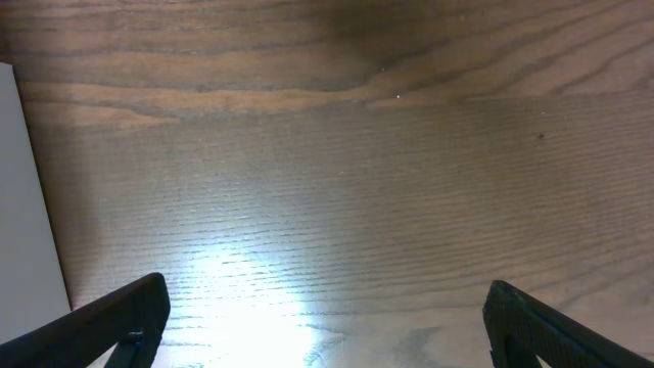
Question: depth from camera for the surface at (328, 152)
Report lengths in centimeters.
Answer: 25.0 centimeters

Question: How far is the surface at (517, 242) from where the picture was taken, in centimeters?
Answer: 26.6 centimeters

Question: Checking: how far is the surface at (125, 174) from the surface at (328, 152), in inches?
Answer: 6.0 inches

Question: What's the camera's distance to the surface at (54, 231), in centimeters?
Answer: 24.6 centimeters

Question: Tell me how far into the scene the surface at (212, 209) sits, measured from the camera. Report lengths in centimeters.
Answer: 25.0 centimeters

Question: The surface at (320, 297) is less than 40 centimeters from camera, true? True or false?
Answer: true

